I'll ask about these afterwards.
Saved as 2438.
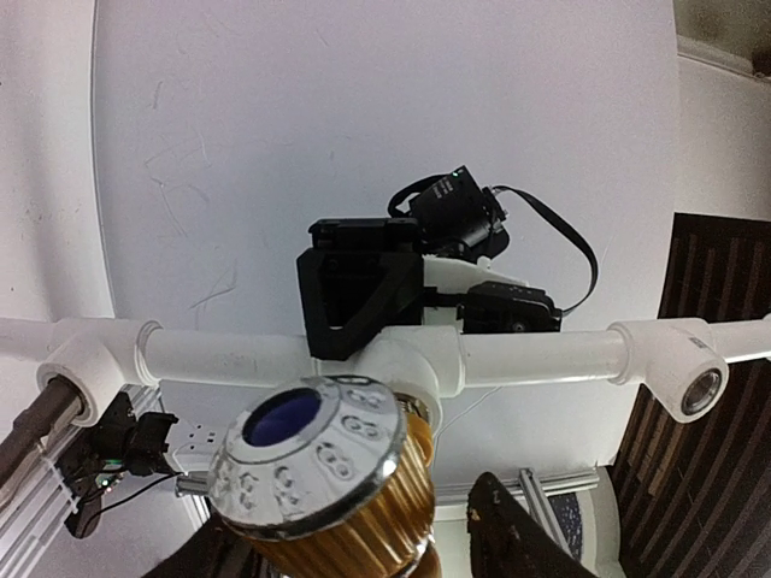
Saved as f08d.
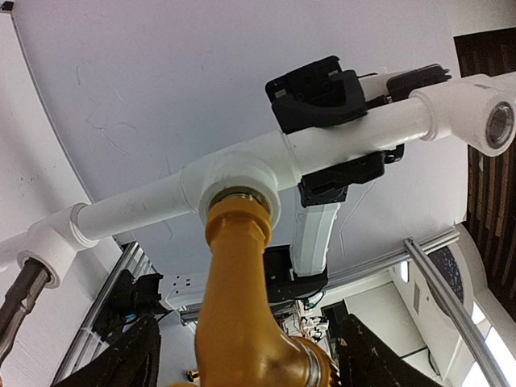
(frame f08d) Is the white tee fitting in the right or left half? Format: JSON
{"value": "left"}
